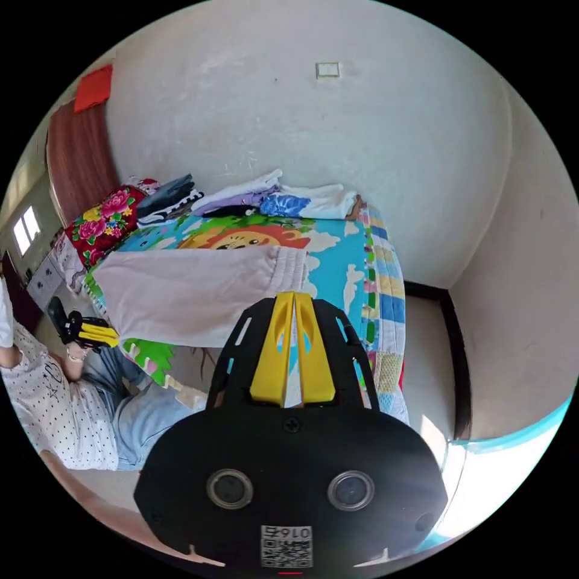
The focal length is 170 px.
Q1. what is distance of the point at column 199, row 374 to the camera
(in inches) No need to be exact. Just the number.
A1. 10

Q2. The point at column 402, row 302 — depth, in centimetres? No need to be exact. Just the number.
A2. 38

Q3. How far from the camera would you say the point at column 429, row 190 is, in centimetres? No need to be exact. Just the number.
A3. 64

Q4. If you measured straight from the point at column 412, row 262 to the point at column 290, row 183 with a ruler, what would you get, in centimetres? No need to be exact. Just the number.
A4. 97

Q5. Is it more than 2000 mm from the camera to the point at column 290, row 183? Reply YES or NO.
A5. NO

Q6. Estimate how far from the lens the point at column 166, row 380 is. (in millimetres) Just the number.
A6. 254

